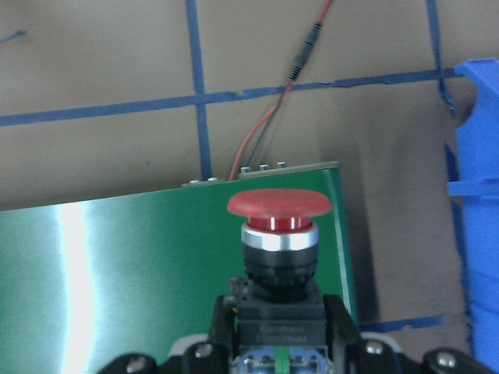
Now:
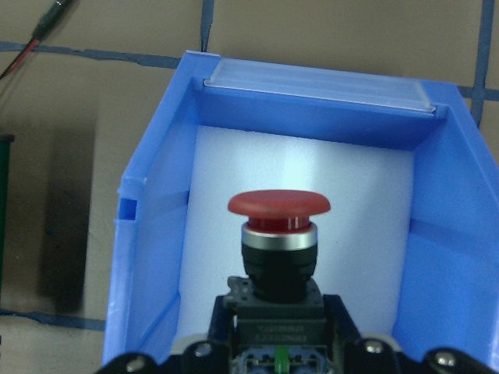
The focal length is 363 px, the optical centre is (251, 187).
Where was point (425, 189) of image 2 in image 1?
out of view
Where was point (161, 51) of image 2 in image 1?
[403, 69]
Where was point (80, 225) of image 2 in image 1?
[362, 238]
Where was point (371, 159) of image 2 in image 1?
out of view
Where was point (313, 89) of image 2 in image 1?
out of view
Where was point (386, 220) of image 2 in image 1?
out of view
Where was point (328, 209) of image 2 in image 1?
moved
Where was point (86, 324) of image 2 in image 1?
[385, 327]
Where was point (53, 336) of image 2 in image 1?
hidden
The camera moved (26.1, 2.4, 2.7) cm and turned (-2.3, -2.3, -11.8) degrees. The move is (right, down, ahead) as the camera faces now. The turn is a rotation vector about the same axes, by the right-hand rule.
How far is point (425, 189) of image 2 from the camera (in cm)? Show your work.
Match in image 1: out of view, so can't triangulate
Depth ≈ 26.1 cm
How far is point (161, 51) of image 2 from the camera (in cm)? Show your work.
Match in image 1: (403, 69)
Lens distortion: small
With the camera's turn undone = (403, 69) rotated by (2.3, 2.3, 11.8) degrees = (446, 87)
Shift in x = 446 - 161 = 285 px
Pixels from centre = 446 - 251 = 195 px
Depth = (focal length * move right - pixels from centre * move ahead) / shift = (363 * 26.1 - 195 * 2.7) / 285 = (9474.3 - 526.5) / 285 = 8947.8 / 285 = 31.4 cm
